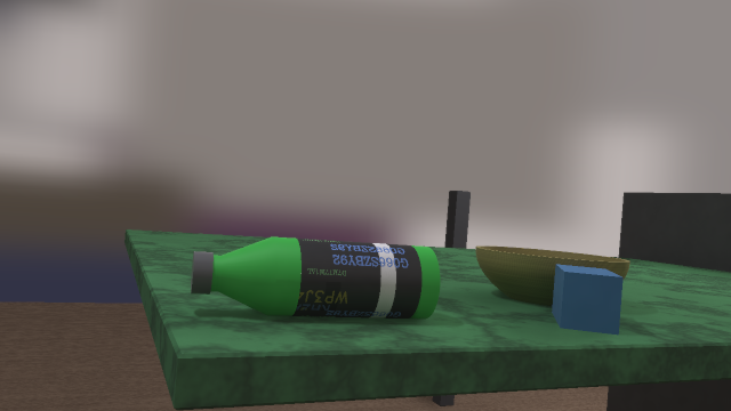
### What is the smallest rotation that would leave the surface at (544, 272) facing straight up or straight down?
69°

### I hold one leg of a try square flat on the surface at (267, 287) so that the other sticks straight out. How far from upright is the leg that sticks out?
81°

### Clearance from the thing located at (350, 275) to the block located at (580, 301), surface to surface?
11.0 cm

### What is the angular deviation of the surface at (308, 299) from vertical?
26°

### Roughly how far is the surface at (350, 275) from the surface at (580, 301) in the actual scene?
19.4 cm

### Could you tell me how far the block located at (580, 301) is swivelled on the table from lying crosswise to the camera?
77°

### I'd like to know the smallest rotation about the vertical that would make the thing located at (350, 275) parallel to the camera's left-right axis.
18°

